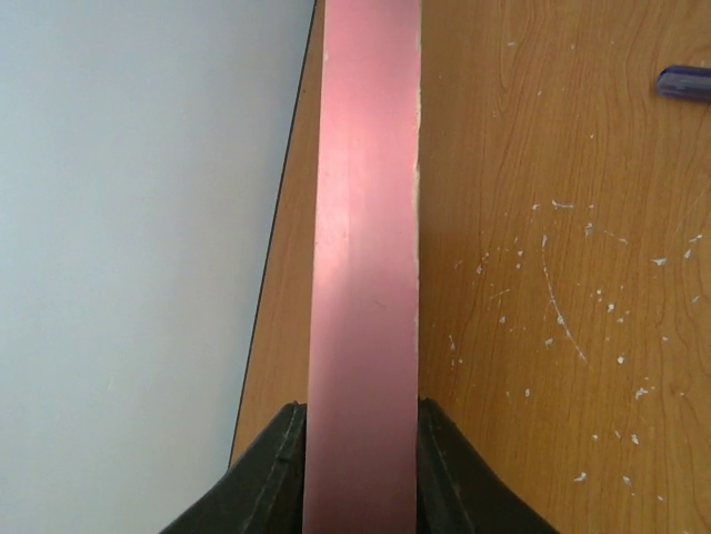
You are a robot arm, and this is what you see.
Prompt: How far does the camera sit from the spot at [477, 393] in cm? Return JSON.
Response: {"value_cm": 41.2}

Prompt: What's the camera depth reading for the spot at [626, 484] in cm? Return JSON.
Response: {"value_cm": 31.6}

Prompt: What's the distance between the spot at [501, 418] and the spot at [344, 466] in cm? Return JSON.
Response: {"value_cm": 35.5}

